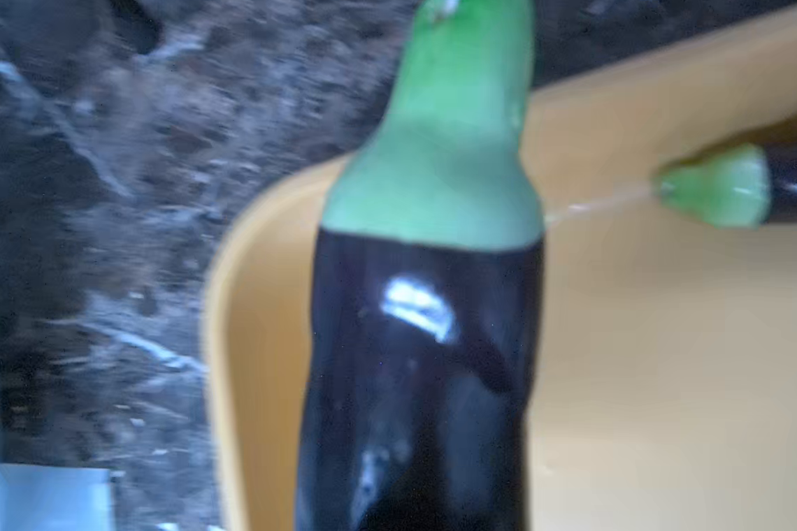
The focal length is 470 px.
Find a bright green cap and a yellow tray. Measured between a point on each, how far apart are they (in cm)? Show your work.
Bright green cap: at (716, 186), depth ~ 17.7 cm
Yellow tray: at (772, 510), depth ~ 18.9 cm
Gap across the image ~ 12.3 cm
Depth gap = 18.9 - 17.7 = 1.2 cm
Total distance = sqrt(gap across the image**2 + depth gap**2) = sqrt(12.3**2 + 1.2**2) = 12.4 cm
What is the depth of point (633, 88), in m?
0.14
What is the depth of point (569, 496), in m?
0.21
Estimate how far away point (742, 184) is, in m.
0.17
